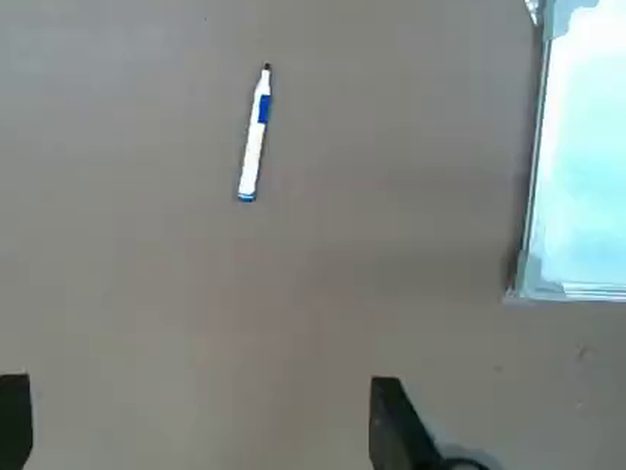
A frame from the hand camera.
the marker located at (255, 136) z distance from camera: 56.8 centimetres.
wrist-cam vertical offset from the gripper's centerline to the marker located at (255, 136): 5.9 centimetres up.
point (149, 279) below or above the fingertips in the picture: Above.
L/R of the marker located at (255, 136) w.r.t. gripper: Right.
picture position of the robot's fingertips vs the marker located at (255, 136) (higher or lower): Lower.
